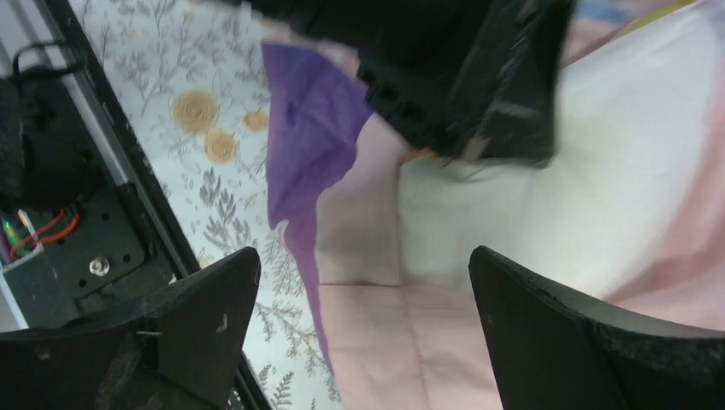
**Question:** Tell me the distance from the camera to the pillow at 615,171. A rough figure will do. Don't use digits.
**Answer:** nineteen centimetres

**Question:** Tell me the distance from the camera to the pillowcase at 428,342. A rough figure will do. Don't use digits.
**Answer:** seventeen centimetres

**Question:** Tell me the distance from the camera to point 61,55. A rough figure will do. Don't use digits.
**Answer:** thirty-two centimetres

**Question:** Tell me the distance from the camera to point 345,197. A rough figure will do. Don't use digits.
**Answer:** eighteen centimetres

